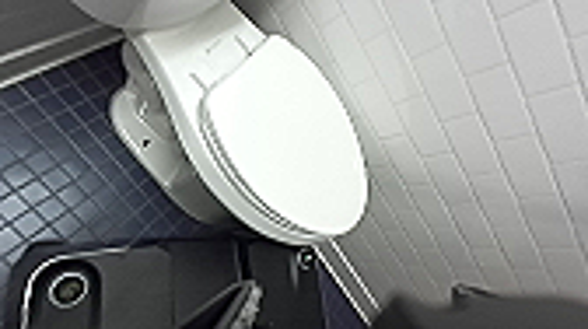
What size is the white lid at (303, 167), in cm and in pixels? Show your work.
Physical size: about 39.9 cm
Edges: (239, 71), (344, 228)
Apparent size = sqrt((344 - 239)^2 + (228 - 71)^2) = 189 px
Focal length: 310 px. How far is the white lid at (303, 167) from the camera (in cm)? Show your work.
Depth = focal length * physical size / apparent size = 310 * 39.9 / 189 = 65.4 cm
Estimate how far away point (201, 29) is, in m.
0.605
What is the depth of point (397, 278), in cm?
111.6
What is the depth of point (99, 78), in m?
0.883
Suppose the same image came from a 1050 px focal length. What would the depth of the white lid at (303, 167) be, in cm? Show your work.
Depth = focal length * physical size / apparent size = 1050 * 39.9 / 189 = 221.7 cm
